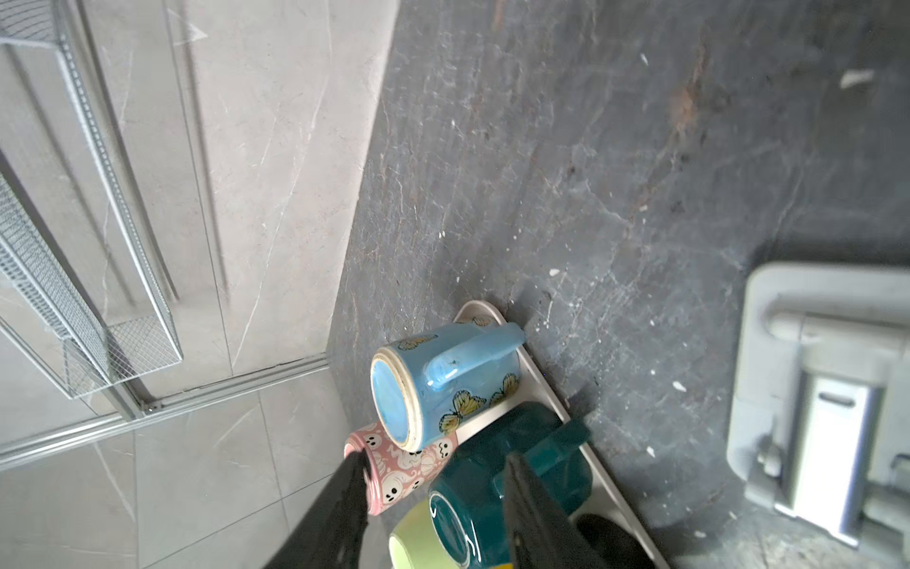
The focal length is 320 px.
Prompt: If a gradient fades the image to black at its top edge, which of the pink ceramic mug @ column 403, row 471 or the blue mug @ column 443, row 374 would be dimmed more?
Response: the blue mug

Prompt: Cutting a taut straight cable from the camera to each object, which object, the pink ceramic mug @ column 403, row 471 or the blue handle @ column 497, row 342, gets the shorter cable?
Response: the blue handle

